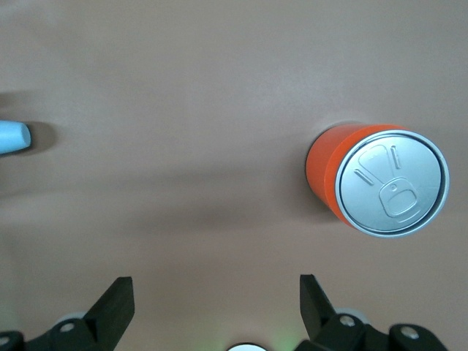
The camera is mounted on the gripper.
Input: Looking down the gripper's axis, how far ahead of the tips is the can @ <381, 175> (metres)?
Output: ~0.266 m
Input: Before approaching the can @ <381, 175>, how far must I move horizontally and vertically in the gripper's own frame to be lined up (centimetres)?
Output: Right: 23.4 cm; up: 3.0 cm
